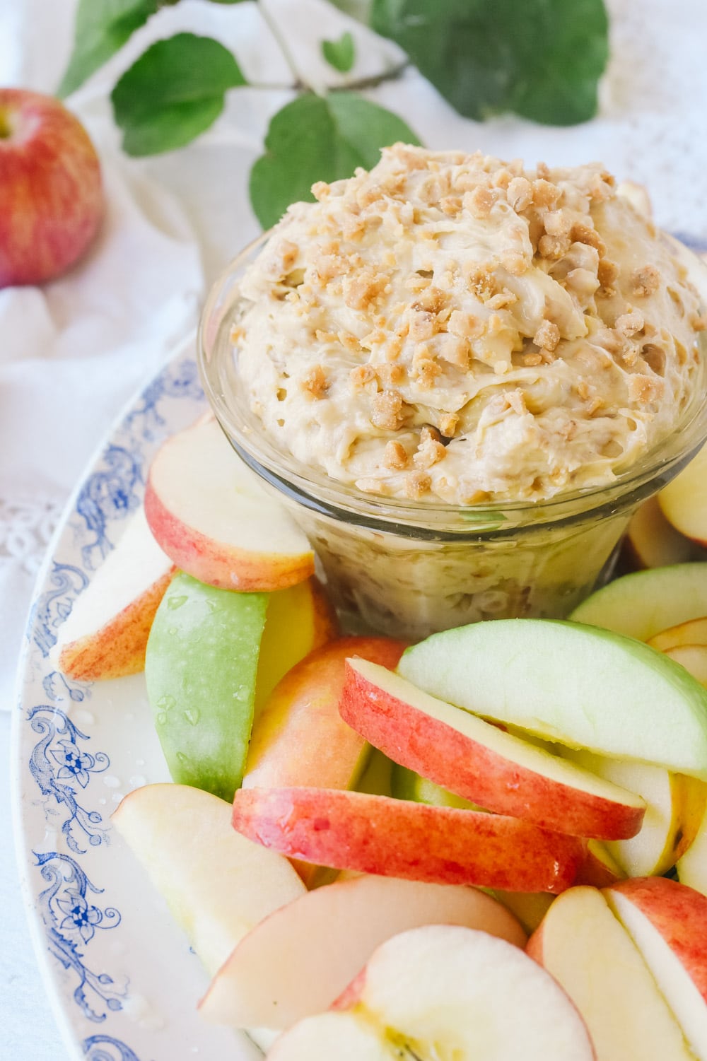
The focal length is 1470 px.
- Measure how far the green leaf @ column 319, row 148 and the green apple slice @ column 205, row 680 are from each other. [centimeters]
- 21.0 cm
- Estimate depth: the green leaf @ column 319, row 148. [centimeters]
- 45.2 cm
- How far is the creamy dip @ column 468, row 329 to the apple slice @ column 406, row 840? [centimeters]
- 9.9 cm
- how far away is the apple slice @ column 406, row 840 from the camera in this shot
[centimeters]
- 27.4 cm
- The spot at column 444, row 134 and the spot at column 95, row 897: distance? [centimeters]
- 31.7 cm
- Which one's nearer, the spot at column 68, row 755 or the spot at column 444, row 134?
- the spot at column 68, row 755
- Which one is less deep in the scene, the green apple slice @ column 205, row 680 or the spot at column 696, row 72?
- the green apple slice @ column 205, row 680
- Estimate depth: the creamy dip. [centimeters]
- 28.8 cm
